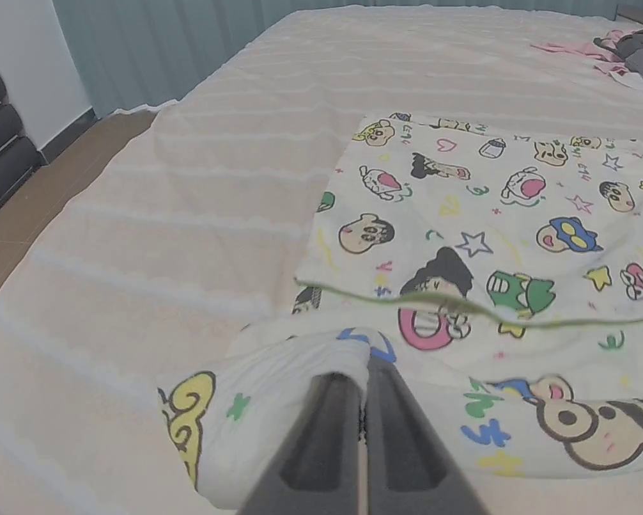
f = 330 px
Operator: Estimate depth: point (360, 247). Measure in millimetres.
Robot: approximately 249 millimetres
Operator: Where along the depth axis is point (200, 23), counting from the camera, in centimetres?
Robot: approximately 130.1 centimetres
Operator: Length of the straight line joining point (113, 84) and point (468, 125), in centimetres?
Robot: approximately 198.9 centimetres
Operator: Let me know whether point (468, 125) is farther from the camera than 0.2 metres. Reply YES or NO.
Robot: YES
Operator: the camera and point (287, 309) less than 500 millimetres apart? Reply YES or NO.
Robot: YES
